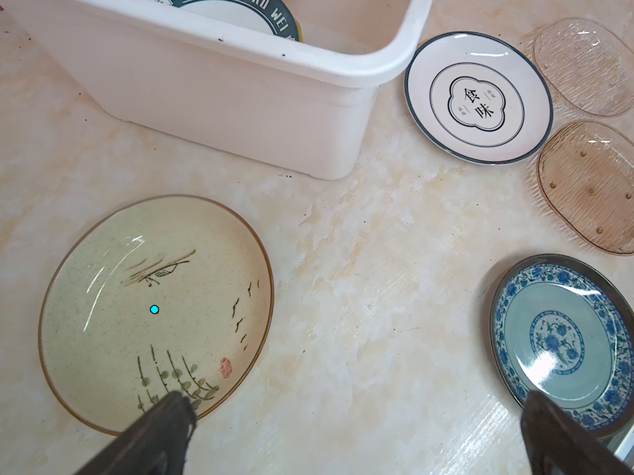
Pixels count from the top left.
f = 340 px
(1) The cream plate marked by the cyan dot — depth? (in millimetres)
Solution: That's 298 millimetres.
